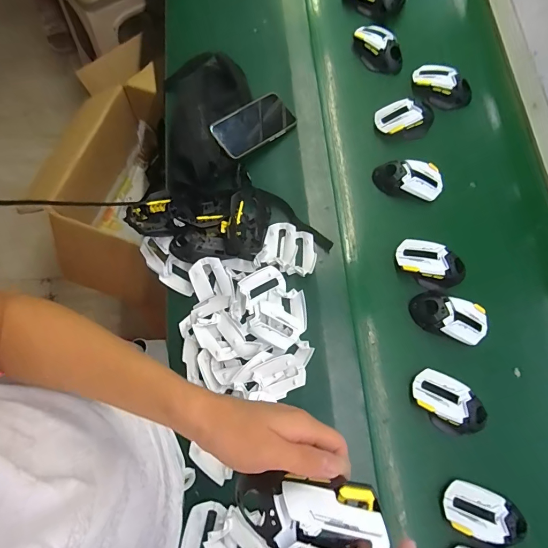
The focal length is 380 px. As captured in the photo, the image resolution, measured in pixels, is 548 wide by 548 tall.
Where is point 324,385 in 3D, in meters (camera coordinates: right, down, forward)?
(0.077, 0.170, 0.579)

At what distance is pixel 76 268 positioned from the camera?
2.859ft

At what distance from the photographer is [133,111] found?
924 millimetres

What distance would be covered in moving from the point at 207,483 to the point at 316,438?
319 mm

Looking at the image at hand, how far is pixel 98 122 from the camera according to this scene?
0.823m

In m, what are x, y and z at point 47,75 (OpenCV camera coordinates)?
(-0.950, -0.835, 1.596)

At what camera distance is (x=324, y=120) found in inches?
28.24

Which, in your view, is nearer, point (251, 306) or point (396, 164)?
point (251, 306)

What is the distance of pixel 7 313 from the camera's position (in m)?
0.333

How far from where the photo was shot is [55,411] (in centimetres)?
35.8

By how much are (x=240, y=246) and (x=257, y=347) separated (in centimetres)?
16.4

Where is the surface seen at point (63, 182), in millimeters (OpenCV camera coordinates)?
(-457, -198, 825)

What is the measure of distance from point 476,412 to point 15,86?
2.013 m

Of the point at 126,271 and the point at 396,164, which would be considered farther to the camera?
the point at 126,271

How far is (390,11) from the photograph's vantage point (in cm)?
77.8

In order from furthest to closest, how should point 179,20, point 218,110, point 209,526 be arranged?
point 179,20 > point 218,110 > point 209,526

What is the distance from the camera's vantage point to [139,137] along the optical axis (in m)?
0.988

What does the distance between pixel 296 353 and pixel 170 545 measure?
287 mm

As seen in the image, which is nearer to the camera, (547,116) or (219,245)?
(219,245)

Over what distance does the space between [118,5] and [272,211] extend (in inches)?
38.50

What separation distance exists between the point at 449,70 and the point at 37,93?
1.666 meters

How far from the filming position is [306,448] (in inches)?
11.47

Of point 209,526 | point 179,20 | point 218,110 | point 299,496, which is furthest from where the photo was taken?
point 179,20
